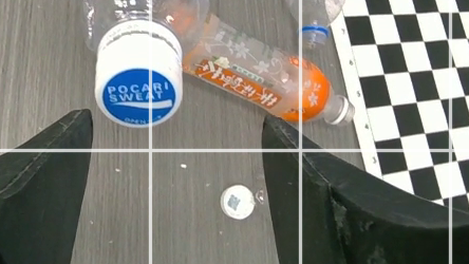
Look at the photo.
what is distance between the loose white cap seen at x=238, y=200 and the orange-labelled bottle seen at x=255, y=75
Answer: 12.0 cm
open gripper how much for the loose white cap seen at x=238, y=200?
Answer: 3.4 cm
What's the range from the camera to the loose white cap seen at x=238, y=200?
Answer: 43.0 cm
